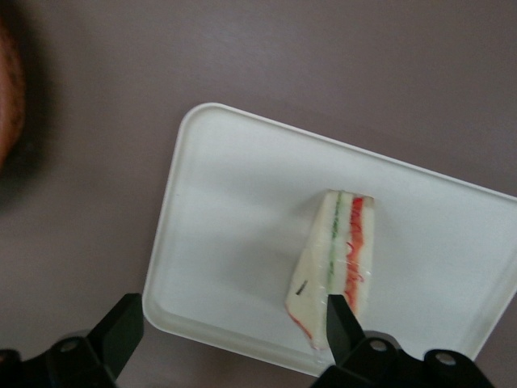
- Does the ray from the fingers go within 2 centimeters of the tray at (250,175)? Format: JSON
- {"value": false}
